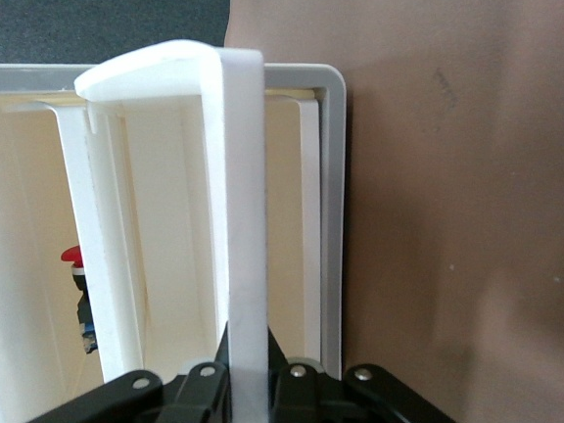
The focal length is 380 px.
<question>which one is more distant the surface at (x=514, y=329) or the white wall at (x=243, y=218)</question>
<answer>the surface at (x=514, y=329)</answer>
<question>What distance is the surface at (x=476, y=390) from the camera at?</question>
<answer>15.3cm</answer>
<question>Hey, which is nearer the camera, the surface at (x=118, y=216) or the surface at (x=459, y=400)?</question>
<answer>the surface at (x=459, y=400)</answer>
